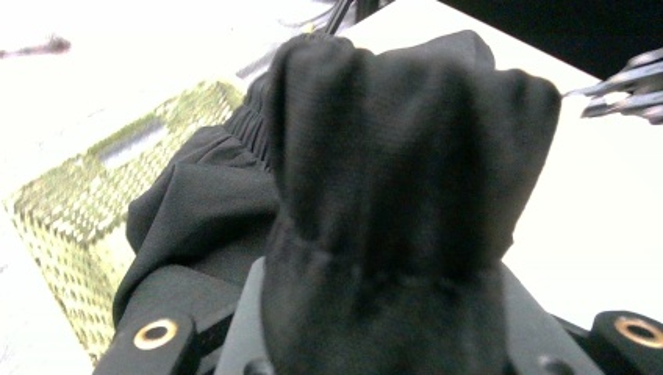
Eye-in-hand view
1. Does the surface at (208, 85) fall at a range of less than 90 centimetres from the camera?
yes
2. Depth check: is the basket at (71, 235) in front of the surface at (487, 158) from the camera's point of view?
no
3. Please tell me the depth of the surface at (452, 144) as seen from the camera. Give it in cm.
6.2
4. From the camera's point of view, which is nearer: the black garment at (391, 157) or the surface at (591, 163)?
black garment at (391, 157)
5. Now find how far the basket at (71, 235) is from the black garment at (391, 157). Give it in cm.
45.9
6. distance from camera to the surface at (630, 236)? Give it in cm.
40.1
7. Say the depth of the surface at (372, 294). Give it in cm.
6.7
